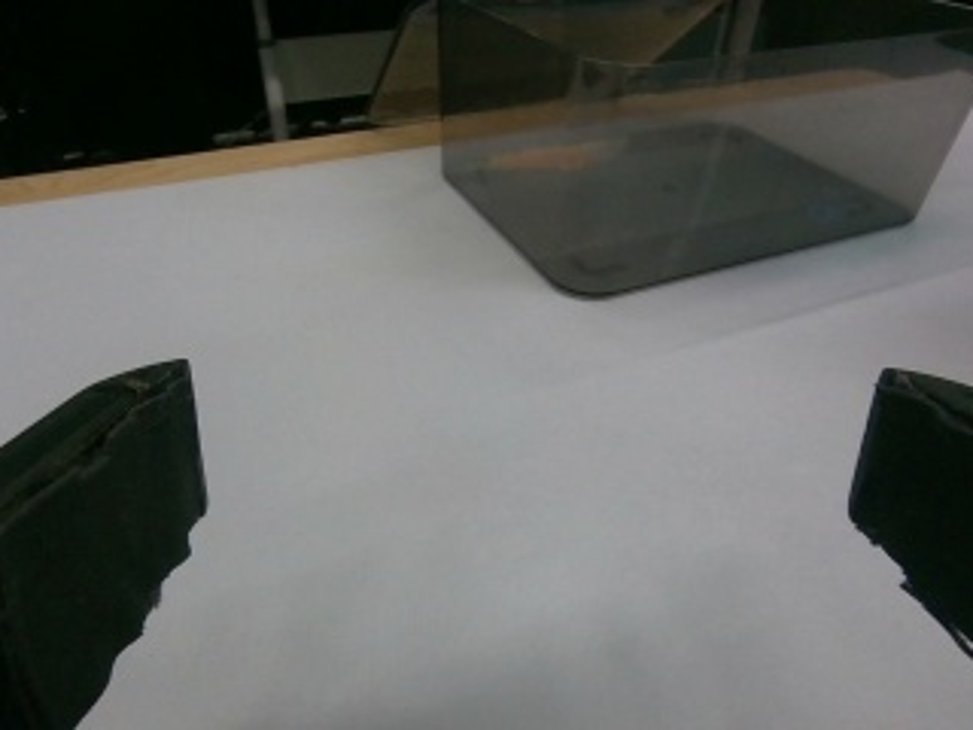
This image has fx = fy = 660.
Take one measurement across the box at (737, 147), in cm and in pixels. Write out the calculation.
Real size ≈ 25.5 cm
Opposite edges: (445, 147), (950, 147)
Apparent size = 950 - 445 = 505 px
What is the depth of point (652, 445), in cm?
22.4
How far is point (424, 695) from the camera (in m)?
0.159
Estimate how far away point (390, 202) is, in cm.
36.5
